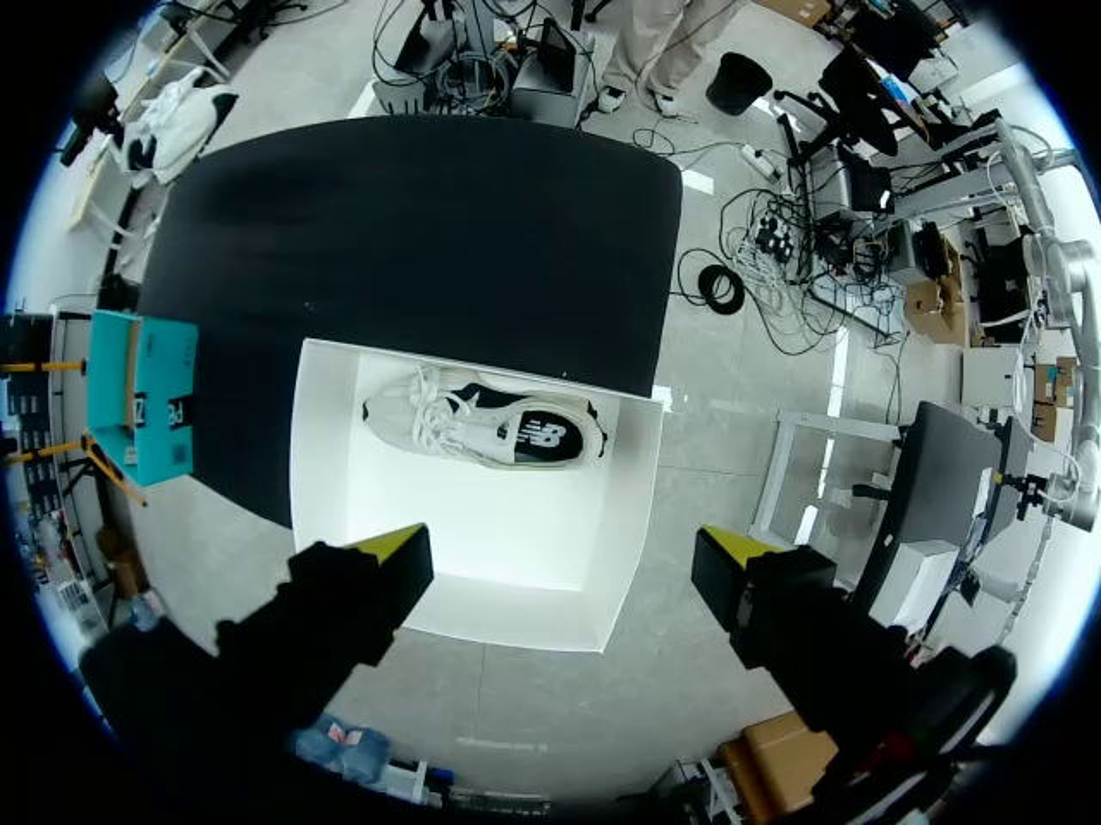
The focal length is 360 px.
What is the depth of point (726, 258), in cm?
125.6
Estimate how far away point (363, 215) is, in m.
0.430
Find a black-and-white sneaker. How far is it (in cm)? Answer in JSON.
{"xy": [449, 413], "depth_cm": 38.4}
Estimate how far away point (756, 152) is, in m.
1.201
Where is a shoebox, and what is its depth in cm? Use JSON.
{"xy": [537, 549], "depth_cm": 48.2}
